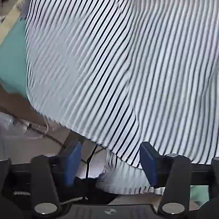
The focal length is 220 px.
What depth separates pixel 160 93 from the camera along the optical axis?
24.4 centimetres

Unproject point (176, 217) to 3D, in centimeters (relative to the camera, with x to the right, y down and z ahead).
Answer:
(1.9, 3.2, 5.6)

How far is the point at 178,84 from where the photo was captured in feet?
0.788

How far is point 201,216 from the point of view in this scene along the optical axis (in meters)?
0.052

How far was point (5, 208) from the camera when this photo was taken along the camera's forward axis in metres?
0.055

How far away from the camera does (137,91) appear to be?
0.824 ft

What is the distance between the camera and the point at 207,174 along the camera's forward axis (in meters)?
0.085

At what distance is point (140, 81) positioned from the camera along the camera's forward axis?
0.825 feet

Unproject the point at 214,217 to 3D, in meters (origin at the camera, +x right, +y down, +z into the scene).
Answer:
(0.029, 0.031, 0.051)

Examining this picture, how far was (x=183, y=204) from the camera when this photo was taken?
0.061 metres

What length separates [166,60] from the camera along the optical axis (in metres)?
0.245
